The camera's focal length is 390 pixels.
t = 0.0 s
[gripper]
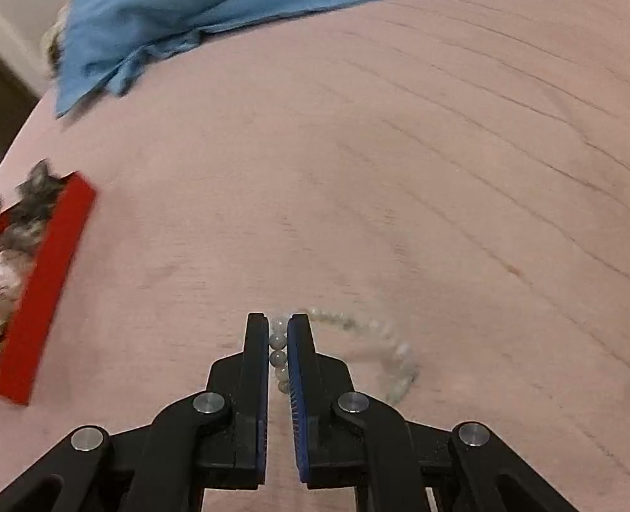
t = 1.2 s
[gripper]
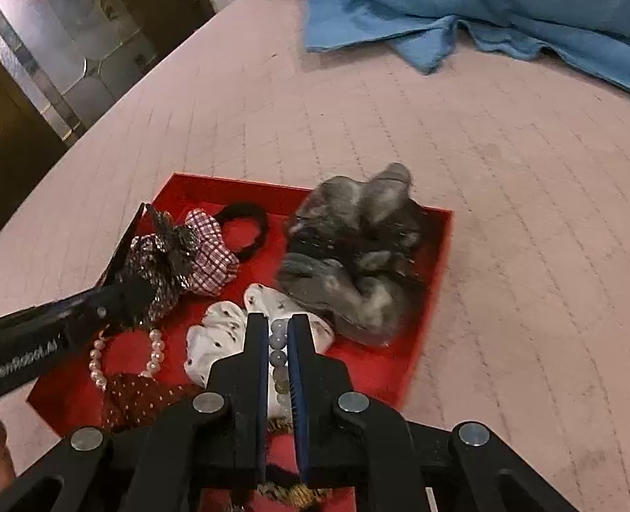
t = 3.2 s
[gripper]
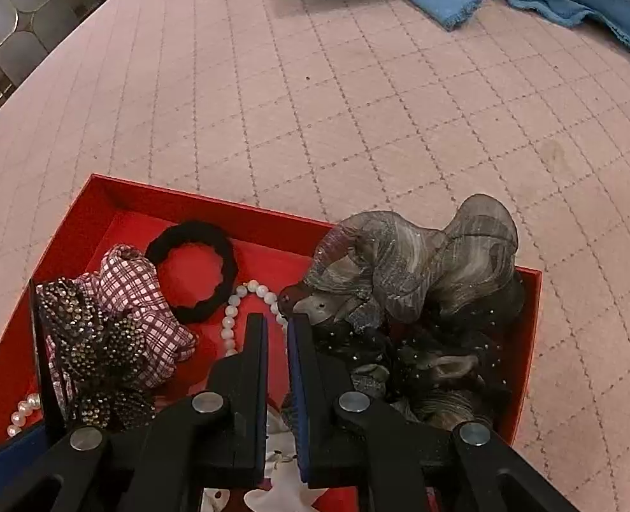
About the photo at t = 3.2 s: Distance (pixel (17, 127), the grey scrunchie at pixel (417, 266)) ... 40.9 centimeters
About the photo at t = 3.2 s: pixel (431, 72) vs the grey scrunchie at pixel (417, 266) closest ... The grey scrunchie at pixel (417, 266)
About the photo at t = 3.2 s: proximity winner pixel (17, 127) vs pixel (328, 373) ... Pixel (328, 373)
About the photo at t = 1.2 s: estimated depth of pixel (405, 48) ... 38.2 centimeters
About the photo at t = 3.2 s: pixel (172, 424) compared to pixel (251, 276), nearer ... Pixel (172, 424)
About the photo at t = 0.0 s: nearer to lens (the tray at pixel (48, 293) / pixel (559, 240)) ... Pixel (559, 240)
